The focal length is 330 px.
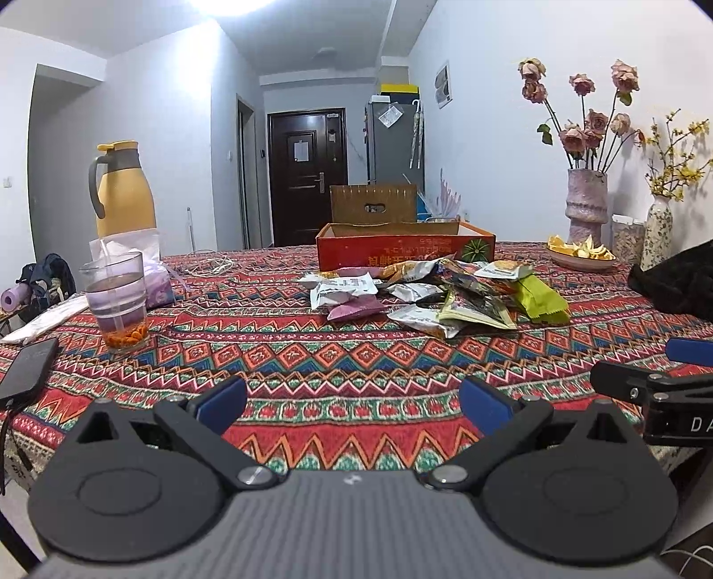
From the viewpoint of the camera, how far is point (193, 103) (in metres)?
2.391

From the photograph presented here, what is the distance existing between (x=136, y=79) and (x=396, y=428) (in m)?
3.708

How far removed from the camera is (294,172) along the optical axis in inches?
186.79

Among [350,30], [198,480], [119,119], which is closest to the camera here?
[198,480]

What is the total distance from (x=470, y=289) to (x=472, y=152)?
71.49 inches

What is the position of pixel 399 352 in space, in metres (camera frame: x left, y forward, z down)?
(-0.044, 0.318, 0.054)

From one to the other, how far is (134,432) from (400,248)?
0.540 m

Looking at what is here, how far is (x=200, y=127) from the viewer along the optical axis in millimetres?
2477

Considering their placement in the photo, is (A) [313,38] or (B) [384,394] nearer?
(B) [384,394]

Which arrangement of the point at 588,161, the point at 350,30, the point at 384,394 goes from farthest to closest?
the point at 350,30 > the point at 588,161 > the point at 384,394

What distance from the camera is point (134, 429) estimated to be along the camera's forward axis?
7.4 cm

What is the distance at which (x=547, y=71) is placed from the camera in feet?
3.003

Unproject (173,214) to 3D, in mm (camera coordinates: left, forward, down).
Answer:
(1678, 2711, -760)

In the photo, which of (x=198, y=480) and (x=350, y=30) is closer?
(x=198, y=480)

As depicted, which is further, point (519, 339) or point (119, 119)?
point (119, 119)

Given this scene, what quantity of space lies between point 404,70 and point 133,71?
3.048 metres

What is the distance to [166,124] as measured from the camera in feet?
7.965

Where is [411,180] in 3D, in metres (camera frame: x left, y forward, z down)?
(-0.578, 3.173, -1.164)

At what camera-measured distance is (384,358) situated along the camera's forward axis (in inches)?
12.16

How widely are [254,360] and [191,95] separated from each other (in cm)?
311.6

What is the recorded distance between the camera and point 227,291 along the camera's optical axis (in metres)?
0.531

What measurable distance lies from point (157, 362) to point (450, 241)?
0.492 metres

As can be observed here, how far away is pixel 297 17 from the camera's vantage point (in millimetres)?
2415
